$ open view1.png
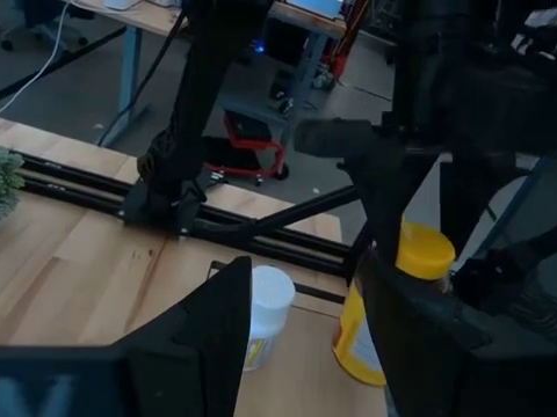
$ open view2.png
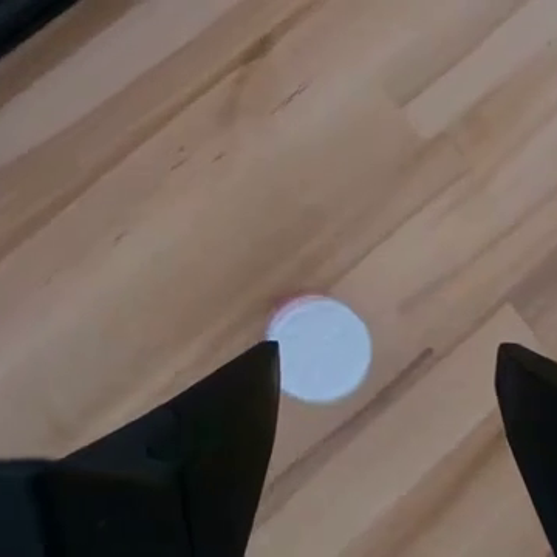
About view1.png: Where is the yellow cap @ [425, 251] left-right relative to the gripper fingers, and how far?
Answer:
right 9 centimetres
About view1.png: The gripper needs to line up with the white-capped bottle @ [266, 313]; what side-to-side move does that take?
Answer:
left 2 centimetres
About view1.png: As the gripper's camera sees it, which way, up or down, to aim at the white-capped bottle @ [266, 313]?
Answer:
down
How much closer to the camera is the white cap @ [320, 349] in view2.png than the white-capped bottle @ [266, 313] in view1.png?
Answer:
11 centimetres
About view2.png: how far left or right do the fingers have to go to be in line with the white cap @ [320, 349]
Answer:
left 2 centimetres
